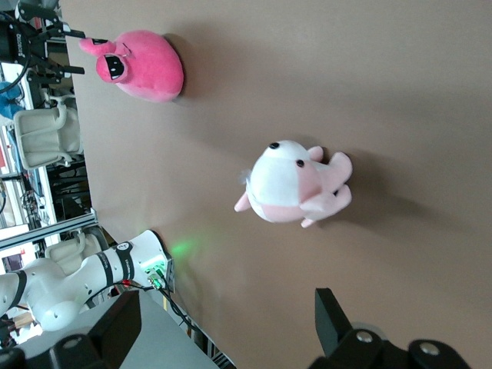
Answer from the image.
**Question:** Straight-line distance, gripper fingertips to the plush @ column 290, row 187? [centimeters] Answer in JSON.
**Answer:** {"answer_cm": 24.0}

